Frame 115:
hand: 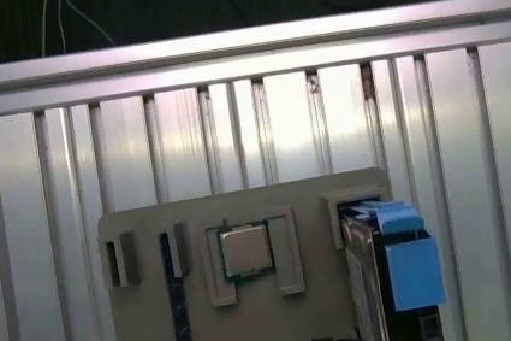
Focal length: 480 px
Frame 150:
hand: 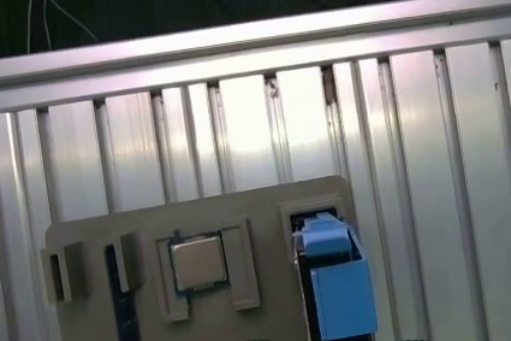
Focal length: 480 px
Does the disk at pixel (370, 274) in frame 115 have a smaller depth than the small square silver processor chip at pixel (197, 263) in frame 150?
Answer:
Yes.
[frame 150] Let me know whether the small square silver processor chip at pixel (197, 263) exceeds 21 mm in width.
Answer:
Yes.
